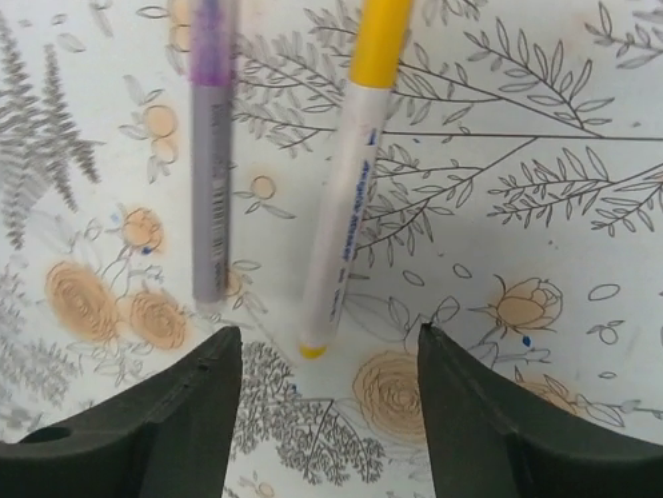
How far away from the viewer does the yellow pen @ (x=348, y=187) sit? Answer in a sentence. Seen from the camera, the yellow pen @ (x=348, y=187) lies at a depth of 15.2cm.
Is the distance from the camera to the counter @ (x=628, y=240) smaller than the distance from the camera to the purple pen @ (x=212, y=174)? Write 1 for yes and 0 for no. 1
For the log: distance between the counter @ (x=628, y=240) and the purple pen @ (x=212, y=174)? Answer in a sentence. A straight line from the counter @ (x=628, y=240) to the purple pen @ (x=212, y=174) would be 12.3cm long.
Where along the depth axis is the yellow cap @ (x=382, y=20), counting from the camera? Answer in a sentence. The z-distance from the camera to the yellow cap @ (x=382, y=20) is 13.4cm.
distance camera the spot at pixel (x=350, y=119)
Answer in a sentence. From the lens, the spot at pixel (x=350, y=119) is about 14.6cm away.
Depth reading at the spot at pixel (x=247, y=443)? Answer in a sentence. Looking through the camera, the spot at pixel (x=247, y=443) is about 22.3cm away.
